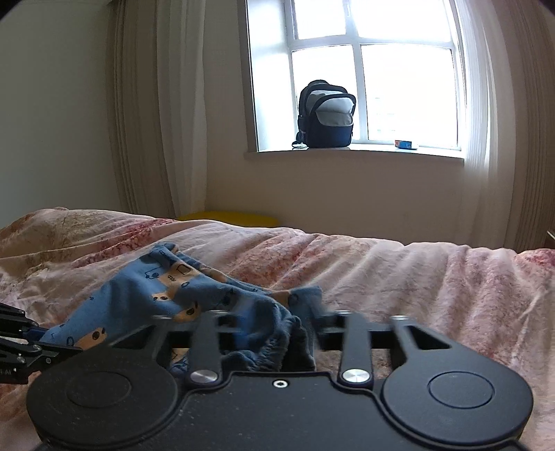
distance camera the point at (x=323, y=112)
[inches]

approximately 54 in

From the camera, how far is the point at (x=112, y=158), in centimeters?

approximately 187 cm

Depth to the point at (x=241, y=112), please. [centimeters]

approximately 146 cm

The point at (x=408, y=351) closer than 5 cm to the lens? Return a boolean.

false

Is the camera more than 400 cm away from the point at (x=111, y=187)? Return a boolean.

false

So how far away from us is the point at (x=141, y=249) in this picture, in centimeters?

approximately 34 cm

